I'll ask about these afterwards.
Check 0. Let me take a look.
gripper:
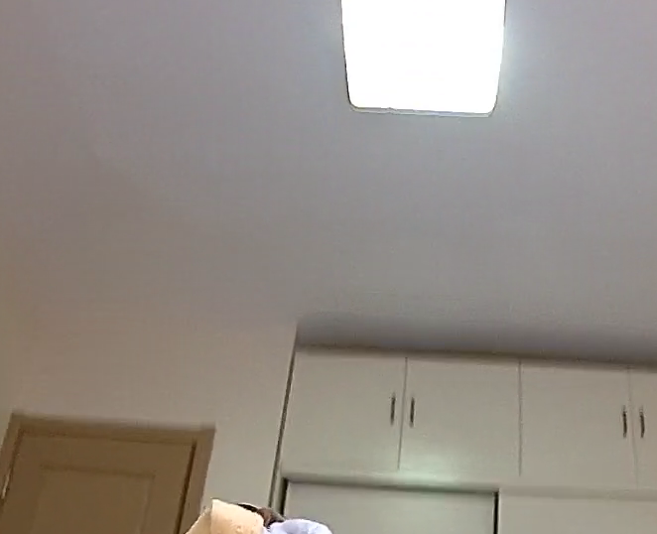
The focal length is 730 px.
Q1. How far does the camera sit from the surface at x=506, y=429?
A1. Its depth is about 9.6 feet.

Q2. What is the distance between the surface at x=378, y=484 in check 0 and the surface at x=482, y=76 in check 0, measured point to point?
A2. Somewhere around 5.3 feet.

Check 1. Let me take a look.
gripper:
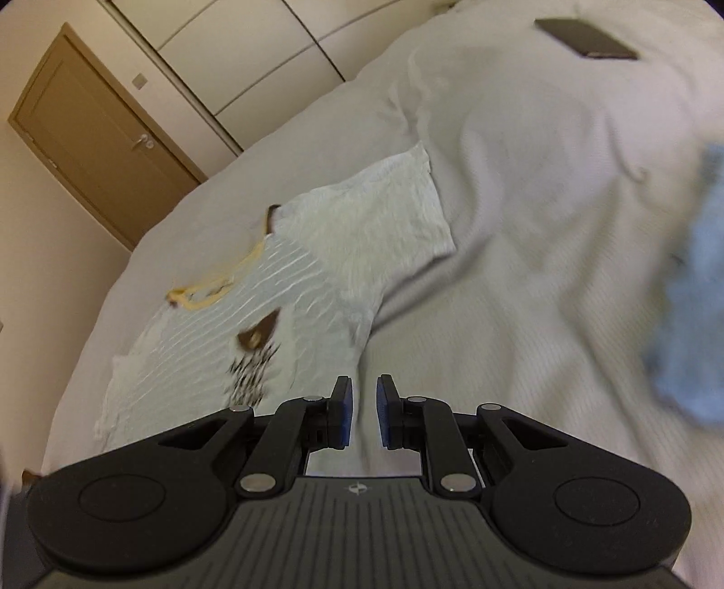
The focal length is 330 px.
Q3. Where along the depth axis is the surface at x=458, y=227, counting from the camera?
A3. The surface at x=458, y=227 sits about 1.0 feet away.

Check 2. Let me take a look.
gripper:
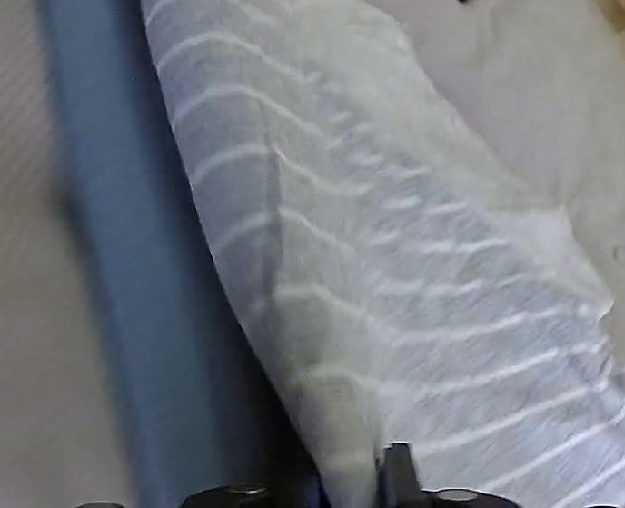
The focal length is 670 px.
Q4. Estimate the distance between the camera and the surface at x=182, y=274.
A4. The camera is 0.5 feet from the surface at x=182, y=274.

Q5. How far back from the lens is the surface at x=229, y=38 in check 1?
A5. Close to 5.0 feet.

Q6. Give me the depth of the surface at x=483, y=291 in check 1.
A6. Approximately 0.9 feet.

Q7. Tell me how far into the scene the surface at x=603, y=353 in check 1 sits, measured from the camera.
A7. It's roughly 0.6 feet from the lens.

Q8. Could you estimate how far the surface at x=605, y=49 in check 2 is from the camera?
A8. I'd estimate 2.5 feet.

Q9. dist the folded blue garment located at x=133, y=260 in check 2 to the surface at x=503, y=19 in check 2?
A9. roughly 1.5 feet

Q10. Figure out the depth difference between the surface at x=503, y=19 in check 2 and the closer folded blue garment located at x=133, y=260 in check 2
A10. 1.2 feet farther.

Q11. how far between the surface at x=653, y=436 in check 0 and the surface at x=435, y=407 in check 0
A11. Close to 3.1 feet.

